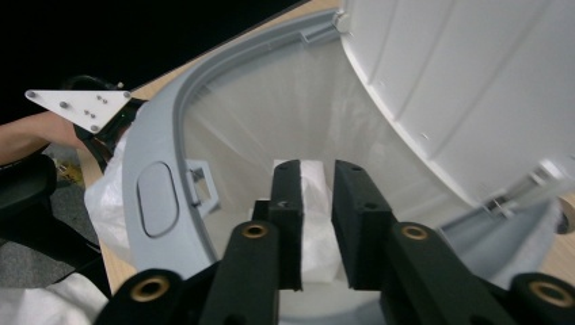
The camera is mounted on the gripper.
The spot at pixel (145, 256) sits 5.5 inches from the camera.
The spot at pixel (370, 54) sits 7.3 inches from the camera.
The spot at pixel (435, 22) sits 5.2 inches from the camera.
